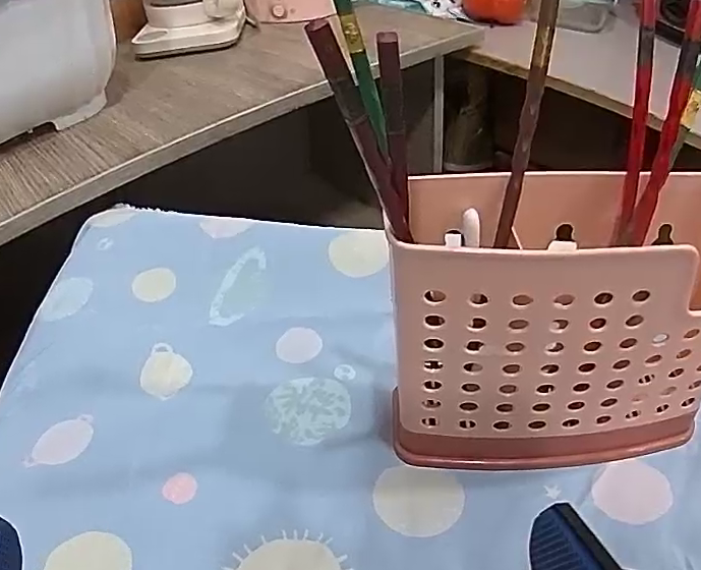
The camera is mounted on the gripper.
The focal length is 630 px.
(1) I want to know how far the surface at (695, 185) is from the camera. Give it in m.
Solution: Approx. 0.291 m
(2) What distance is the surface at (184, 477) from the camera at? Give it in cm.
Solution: Approx. 33.2 cm
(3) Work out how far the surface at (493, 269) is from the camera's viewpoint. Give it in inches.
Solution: Approx. 10.0 in
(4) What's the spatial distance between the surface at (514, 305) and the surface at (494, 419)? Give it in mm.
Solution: Approx. 78 mm
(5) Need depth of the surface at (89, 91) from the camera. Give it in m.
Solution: Approx. 0.586 m
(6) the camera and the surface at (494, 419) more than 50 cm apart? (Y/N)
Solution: N
